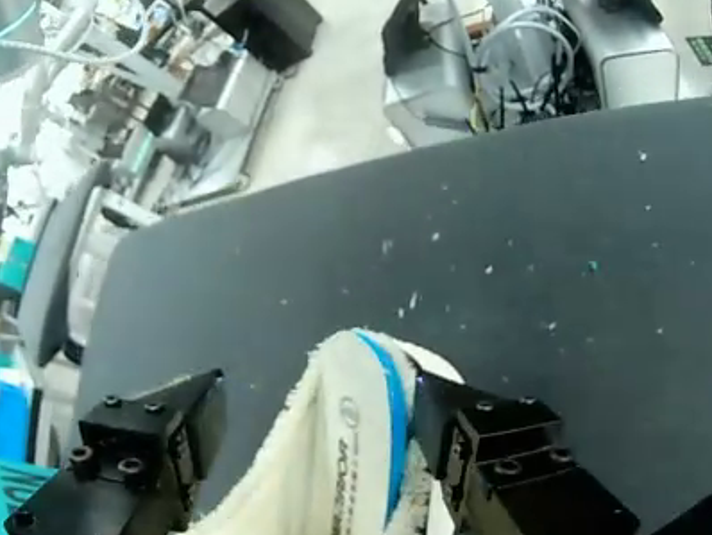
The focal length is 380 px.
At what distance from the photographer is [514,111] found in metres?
0.874

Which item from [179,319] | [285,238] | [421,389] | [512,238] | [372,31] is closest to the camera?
[421,389]

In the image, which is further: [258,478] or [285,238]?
[285,238]

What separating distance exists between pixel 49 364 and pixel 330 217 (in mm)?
1218

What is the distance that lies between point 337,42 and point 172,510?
2150mm

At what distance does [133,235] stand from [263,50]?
5.839 ft

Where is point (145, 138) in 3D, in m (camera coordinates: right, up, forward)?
(-1.729, 1.058, 2.657)

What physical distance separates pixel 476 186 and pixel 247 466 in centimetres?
22.9

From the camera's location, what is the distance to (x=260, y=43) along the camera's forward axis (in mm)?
1794

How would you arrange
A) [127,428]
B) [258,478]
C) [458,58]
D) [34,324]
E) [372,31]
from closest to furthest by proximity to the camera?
1. [127,428]
2. [258,478]
3. [458,58]
4. [34,324]
5. [372,31]

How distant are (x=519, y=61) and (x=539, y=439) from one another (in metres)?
1.036

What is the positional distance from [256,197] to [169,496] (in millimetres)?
294

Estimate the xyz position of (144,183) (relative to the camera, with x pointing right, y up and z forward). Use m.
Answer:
(-1.717, 0.672, 2.682)

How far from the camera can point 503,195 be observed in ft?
0.629

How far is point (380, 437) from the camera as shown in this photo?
127mm

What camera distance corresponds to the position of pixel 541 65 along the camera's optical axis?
0.812 metres

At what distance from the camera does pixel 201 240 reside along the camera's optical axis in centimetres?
36.2

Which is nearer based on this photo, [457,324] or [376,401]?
[376,401]

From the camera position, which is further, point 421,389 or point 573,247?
point 573,247

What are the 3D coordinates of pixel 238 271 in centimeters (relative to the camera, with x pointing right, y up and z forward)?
(-9.7, -0.4, 30.4)

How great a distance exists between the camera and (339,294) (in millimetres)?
235

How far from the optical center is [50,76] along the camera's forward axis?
2.926 feet

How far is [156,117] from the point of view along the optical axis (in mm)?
1949
